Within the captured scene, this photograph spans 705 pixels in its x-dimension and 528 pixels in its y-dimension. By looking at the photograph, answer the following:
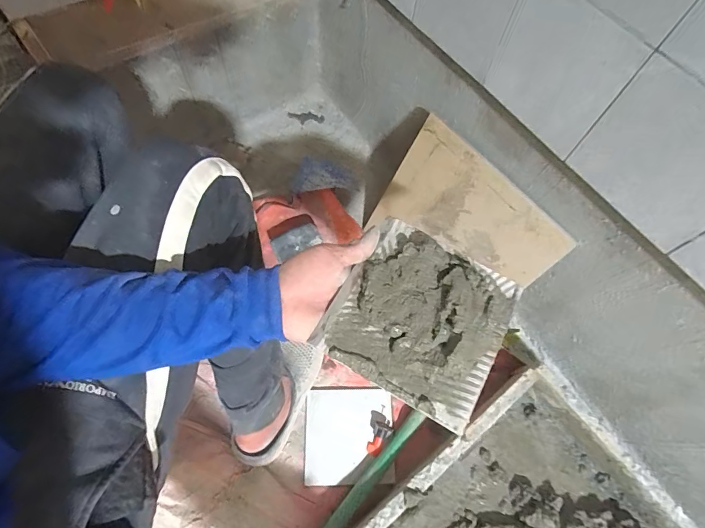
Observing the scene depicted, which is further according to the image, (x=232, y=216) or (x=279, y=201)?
(x=279, y=201)

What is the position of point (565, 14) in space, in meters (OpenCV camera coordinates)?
(0.226, -0.265, 0.421)

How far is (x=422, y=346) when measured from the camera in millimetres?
335

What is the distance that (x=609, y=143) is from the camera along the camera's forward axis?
41.9 cm

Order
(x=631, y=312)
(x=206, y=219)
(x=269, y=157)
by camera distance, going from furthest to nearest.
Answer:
(x=269, y=157) > (x=631, y=312) > (x=206, y=219)

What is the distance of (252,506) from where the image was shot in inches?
24.88

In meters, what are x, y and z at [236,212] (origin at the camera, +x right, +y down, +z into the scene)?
(-0.124, -0.055, 0.424)

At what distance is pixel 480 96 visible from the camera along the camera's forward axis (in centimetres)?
56.9

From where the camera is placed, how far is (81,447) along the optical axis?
1.021 feet

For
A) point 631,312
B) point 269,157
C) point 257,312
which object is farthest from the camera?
point 269,157

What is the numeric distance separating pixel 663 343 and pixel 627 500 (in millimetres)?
296

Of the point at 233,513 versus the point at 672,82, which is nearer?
the point at 672,82

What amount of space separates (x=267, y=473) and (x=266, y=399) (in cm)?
16.5

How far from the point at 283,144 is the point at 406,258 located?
0.682 m

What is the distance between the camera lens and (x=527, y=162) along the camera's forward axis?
56.3cm

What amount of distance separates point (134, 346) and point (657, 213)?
516mm

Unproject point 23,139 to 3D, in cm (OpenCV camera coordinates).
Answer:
(-34.3, -13.0, 41.4)

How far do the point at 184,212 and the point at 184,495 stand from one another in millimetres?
500

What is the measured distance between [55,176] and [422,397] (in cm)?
43.4

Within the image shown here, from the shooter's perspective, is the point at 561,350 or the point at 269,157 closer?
the point at 561,350

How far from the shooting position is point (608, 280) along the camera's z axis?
542 mm

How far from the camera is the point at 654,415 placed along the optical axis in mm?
596

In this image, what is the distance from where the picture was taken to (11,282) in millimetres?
293
